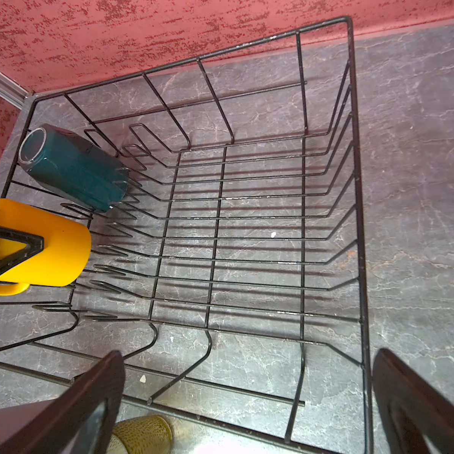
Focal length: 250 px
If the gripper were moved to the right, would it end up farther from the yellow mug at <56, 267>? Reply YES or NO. YES
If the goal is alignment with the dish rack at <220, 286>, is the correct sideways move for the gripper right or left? left
